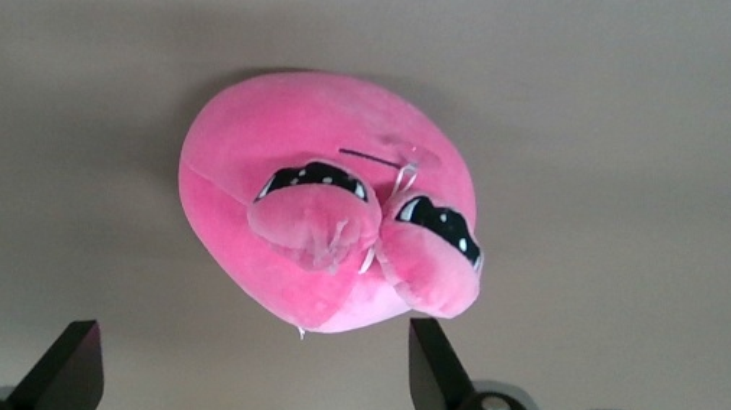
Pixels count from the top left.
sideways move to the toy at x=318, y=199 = Right: 22 mm.
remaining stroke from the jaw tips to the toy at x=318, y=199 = 73 mm.
